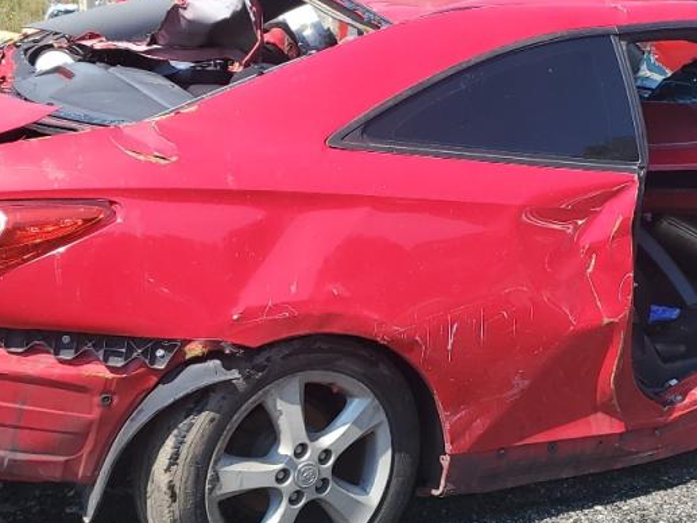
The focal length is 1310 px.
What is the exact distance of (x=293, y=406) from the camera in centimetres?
336

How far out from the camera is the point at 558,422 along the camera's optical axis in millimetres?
3739

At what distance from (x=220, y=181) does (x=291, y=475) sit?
792 millimetres

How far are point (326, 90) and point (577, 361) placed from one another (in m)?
1.05

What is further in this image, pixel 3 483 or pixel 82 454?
pixel 3 483

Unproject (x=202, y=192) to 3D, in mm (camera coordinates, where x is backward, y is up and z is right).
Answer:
(-3228, 170, -356)

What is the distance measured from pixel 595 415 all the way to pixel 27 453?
161cm

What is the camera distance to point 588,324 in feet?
12.1

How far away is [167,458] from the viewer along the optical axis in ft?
10.8

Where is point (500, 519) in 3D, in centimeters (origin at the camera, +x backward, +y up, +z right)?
(-392, -78, 46)

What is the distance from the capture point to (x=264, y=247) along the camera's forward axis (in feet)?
10.7

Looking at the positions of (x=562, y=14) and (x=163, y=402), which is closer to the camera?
(x=163, y=402)

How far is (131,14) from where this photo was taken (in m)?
5.30

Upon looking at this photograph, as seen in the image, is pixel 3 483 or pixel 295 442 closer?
pixel 295 442

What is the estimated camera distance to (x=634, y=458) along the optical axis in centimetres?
396

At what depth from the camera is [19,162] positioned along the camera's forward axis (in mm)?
3203

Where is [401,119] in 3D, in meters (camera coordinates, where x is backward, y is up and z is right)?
(-3.53, 0.38, 0.14)

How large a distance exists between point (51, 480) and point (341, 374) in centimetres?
77

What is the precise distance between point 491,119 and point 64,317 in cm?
130

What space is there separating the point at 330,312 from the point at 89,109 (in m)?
0.92

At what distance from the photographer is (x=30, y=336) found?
125 inches
